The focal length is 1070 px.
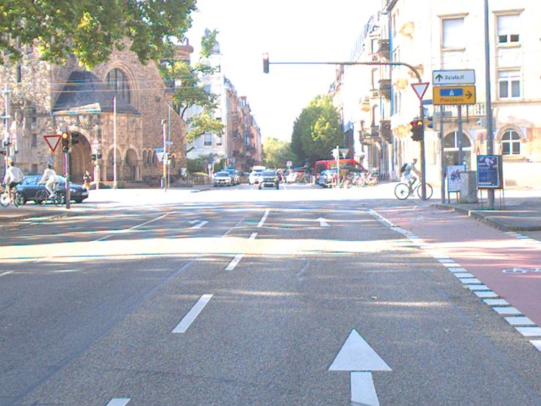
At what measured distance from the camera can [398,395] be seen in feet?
23.1

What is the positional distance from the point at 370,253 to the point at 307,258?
3.92 ft

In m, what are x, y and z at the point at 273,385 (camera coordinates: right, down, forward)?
(0.02, 1.20, 7.44)

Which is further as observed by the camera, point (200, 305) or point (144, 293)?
point (144, 293)

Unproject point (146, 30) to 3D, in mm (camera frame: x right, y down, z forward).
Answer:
(-4938, -6536, 42904)

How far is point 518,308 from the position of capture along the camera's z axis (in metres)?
11.1

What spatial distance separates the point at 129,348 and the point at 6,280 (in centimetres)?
706

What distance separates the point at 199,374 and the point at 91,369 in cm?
86

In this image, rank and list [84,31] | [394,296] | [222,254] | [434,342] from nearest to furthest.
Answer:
[434,342] < [394,296] < [222,254] < [84,31]

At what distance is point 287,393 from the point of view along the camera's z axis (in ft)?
23.8

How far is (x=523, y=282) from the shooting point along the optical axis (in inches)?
528

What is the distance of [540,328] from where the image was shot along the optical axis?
9.81 m

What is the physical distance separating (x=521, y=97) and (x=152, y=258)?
2260 inches

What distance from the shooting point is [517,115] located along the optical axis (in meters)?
71.8

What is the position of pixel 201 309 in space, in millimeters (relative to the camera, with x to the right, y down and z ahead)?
(-718, 1062, 11367)

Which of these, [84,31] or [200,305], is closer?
[200,305]

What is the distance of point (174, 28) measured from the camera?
148 feet

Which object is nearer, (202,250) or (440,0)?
(202,250)

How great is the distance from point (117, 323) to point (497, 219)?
1658 cm

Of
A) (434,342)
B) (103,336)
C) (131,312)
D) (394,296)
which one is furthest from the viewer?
(394,296)

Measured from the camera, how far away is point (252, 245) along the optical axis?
66.1 feet

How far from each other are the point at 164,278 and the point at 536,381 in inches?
308

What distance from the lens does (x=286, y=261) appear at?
17022mm
